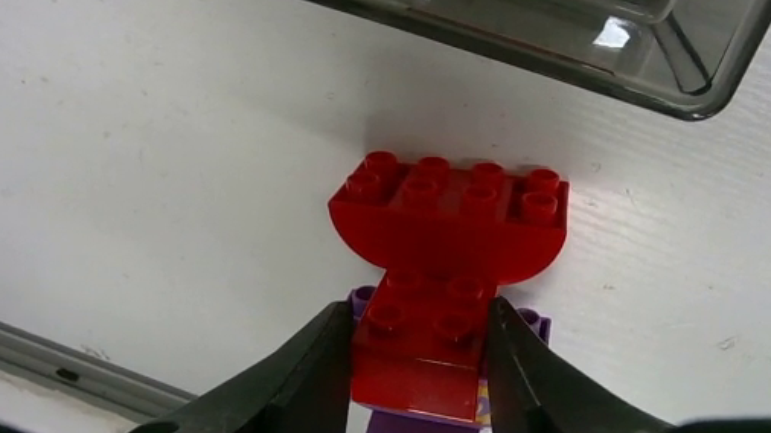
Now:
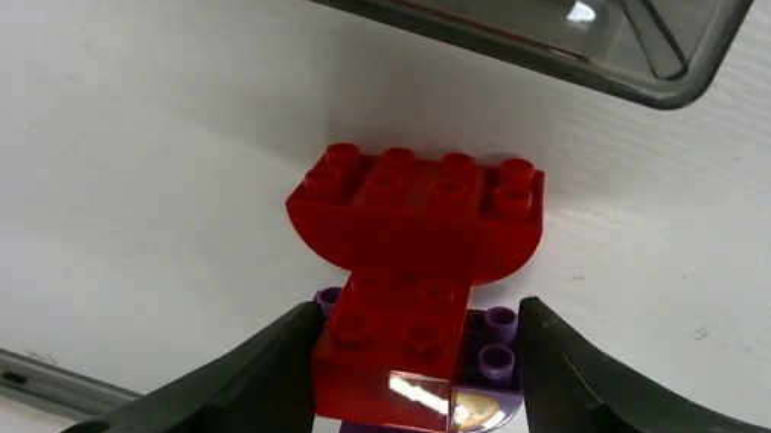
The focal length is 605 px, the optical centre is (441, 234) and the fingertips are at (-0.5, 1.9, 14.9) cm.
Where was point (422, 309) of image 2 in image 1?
[452, 303]
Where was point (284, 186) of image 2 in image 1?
[326, 189]
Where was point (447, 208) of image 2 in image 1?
[477, 212]
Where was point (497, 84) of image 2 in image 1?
[530, 95]
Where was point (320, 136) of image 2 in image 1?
[360, 143]
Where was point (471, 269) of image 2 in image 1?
[498, 269]
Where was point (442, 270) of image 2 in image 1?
[471, 270]
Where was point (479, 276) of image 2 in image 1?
[505, 277]
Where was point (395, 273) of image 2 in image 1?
[427, 271]
